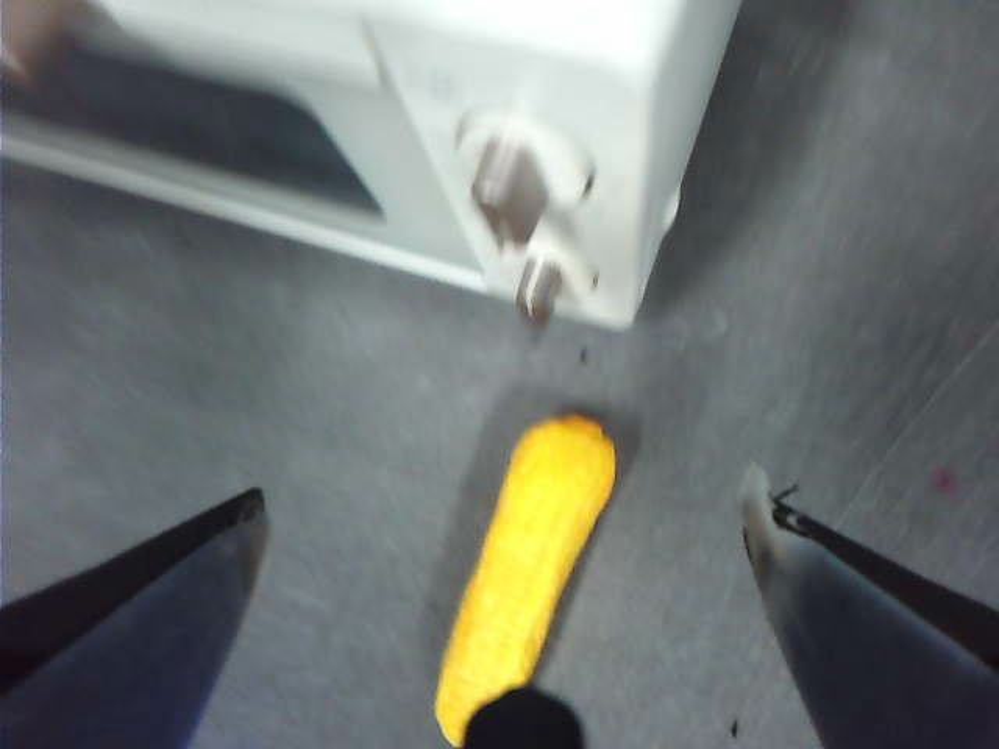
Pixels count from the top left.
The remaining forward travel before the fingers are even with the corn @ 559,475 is 135 mm.
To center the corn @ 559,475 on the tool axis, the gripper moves 20 mm right and 69 mm down.
